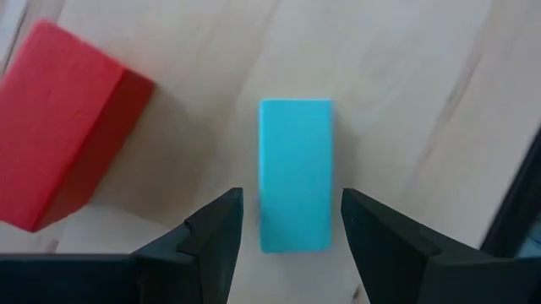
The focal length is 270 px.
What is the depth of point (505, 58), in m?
0.13
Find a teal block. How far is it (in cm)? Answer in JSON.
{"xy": [296, 121], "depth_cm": 10.3}
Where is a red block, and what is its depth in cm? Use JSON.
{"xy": [73, 97], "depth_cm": 8.3}
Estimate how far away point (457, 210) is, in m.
0.14
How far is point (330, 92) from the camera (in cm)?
12.1
